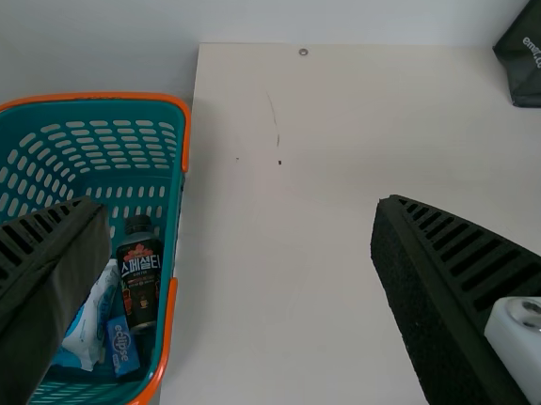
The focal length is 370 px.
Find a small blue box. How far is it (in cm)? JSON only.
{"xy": [121, 347], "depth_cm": 50.1}
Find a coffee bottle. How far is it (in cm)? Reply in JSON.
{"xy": [141, 278], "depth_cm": 49.9}
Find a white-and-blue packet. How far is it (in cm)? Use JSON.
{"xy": [86, 334], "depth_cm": 48.4}
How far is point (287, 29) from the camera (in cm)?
57.3
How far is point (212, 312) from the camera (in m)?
0.414
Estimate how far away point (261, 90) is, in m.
0.557
